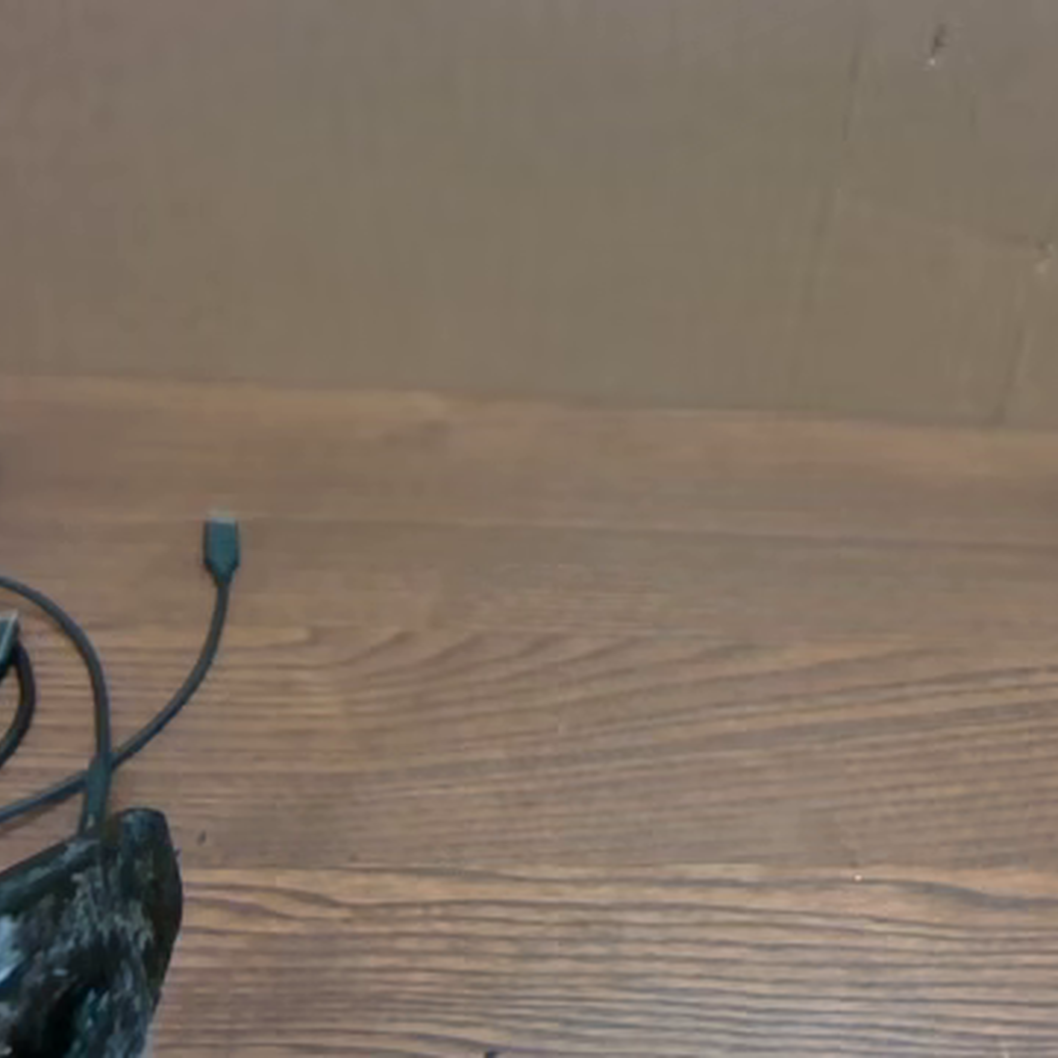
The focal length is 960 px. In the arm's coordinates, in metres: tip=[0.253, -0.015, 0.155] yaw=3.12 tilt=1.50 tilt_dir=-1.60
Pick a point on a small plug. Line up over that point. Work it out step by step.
Small plug: at (218, 530)
Where the gripper would land: below the picture
Error right in the picture ≈ -0.177 m
Error up in the picture ≈ 0.297 m
Picture right, in the arm's axes = (cos(yaw), sin(yaw)) = (cos(3.12), sin(3.12)) = (-1.000, 0.022)
Picture up, in the arm's axes = (-sin(yaw), cos(yaw)) = (-0.022, -1.000)
Move = error right × picture right + error up × picture up = -0.177 × (-1.000, 0.022) + 0.297 × (-0.022, -1.000) = (0.170, -0.301) m
Goal = tip + move = (0.253, -0.015) + (0.170, -0.301) = (0.423, -0.316) m
Distance to move = √(0.170² + (-0.301)²) = 0.346 m
Lined up before moving (within 0.02 m)? 0.346 ≥ 0.02, so no
